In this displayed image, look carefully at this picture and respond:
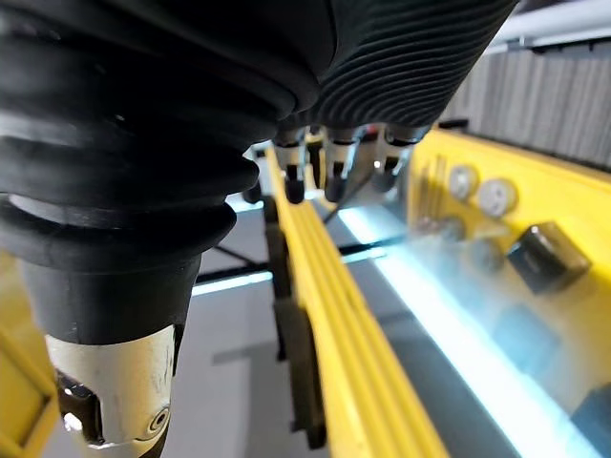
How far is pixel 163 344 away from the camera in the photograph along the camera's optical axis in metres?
0.07

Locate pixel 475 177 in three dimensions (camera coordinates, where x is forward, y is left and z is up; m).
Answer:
(0.690, -0.427, 0.151)

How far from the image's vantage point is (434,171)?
847 mm

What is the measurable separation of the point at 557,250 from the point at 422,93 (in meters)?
0.59

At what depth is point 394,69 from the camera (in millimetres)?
72

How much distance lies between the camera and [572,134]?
63.5 cm

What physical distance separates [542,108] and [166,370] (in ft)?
3.12

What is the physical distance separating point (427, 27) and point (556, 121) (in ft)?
2.86

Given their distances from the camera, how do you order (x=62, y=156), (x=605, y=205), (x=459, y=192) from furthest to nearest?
(x=459, y=192), (x=605, y=205), (x=62, y=156)

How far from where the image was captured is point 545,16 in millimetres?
225

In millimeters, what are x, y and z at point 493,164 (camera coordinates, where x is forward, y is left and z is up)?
(636, -432, 169)

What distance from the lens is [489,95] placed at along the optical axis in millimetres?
843

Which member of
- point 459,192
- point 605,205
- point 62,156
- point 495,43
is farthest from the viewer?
point 459,192

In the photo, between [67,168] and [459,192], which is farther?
[459,192]

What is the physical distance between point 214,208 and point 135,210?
1.8 centimetres

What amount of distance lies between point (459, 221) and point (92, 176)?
0.88 m

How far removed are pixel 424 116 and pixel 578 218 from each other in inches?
22.48

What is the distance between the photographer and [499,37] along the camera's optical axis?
10.71 inches

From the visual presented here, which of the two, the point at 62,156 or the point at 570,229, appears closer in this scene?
the point at 62,156

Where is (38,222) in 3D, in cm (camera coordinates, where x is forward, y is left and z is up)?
(5.1, 4.6, 0.3)

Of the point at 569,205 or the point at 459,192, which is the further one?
the point at 459,192

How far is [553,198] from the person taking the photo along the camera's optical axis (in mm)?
518

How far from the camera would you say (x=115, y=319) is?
60 mm
